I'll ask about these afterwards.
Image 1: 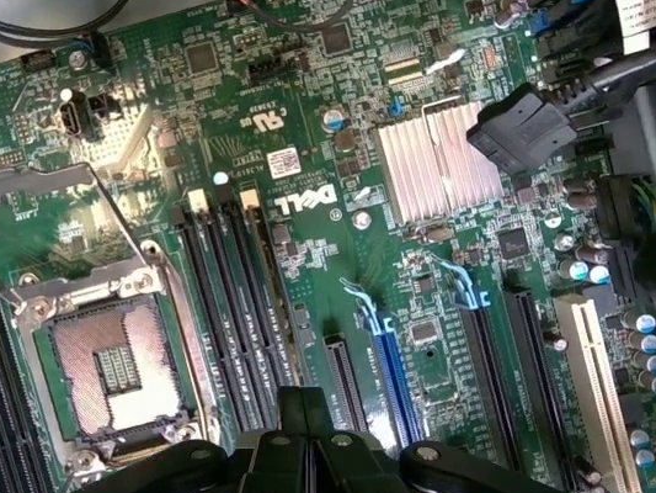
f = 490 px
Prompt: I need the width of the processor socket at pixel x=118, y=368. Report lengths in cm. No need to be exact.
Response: 5

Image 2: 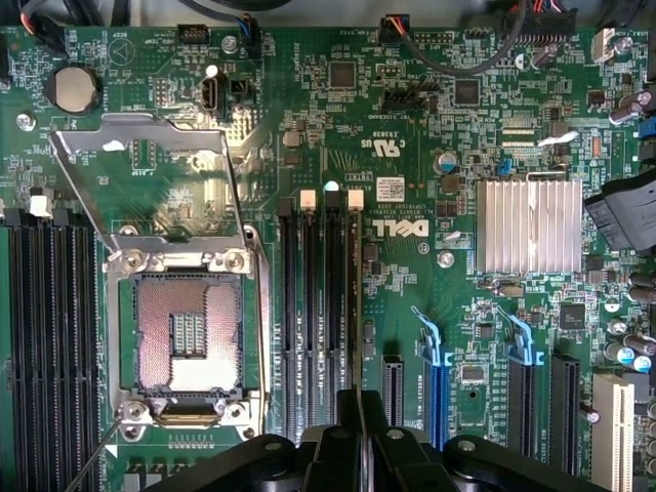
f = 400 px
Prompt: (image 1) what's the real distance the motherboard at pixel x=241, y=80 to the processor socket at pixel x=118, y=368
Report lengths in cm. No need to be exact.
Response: 14

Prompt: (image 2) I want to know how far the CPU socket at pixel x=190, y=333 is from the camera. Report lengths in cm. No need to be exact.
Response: 19

